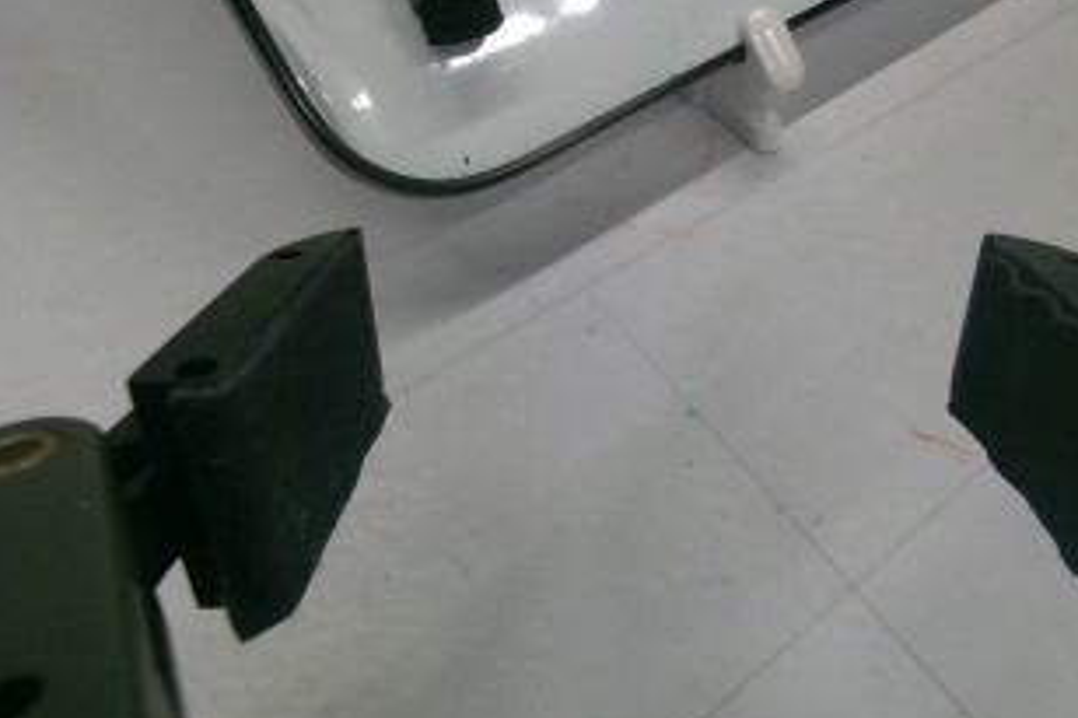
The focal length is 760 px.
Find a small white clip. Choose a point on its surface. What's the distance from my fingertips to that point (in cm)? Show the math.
Where the fingertips would meet: pixel (656, 314), depth ≈ 10.8 cm
Small white clip: pixel (740, 92), depth ≈ 20.9 cm
Forward = object depth - fingertip depth = 20.9 - 10.8 = 10.1 cm
Right of the fingertips ≈ 2.8 cm
Down from the fingertips ≈ -6.6 cm
Distance = √(forward² + right² + down²) = √(10.1² + 2.8² + (-6.6)²) = 12.4 cm
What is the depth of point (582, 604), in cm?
14.9
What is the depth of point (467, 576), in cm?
15.0
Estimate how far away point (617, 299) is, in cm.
18.9
